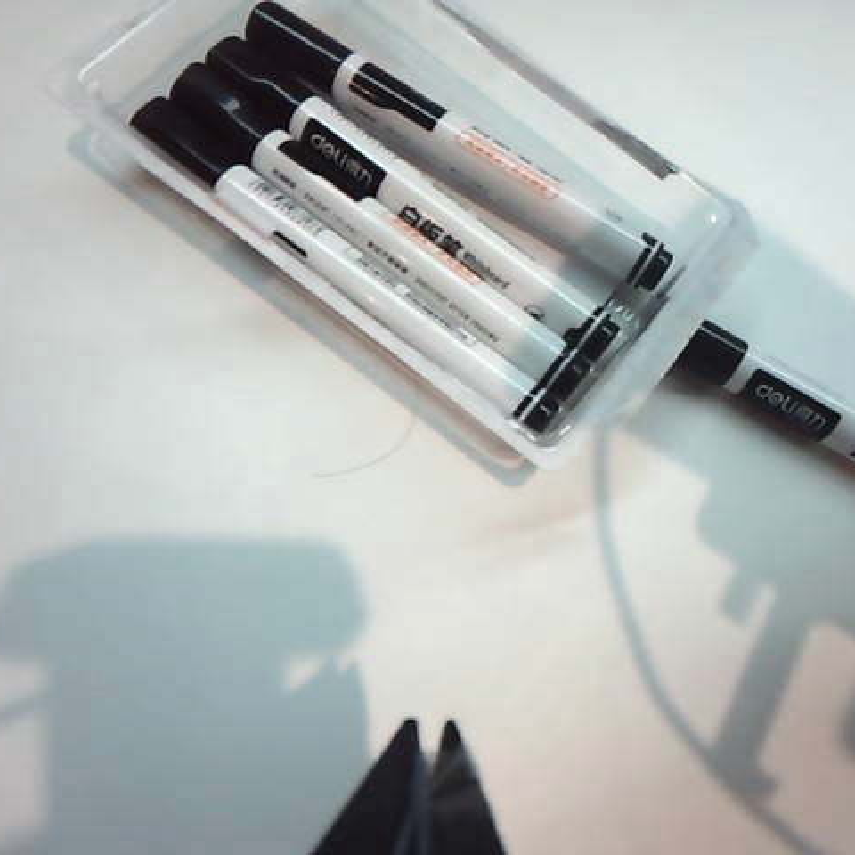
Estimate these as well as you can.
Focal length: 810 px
Is the packaging box located at <706, 209> located at the right of the gripper, in this picture?
Answer:
yes
How far forward, along the gripper's axis, is the packaging box located at <706, 209> from the tips of the jaws (metres)? Number only.
Answer:
0.200
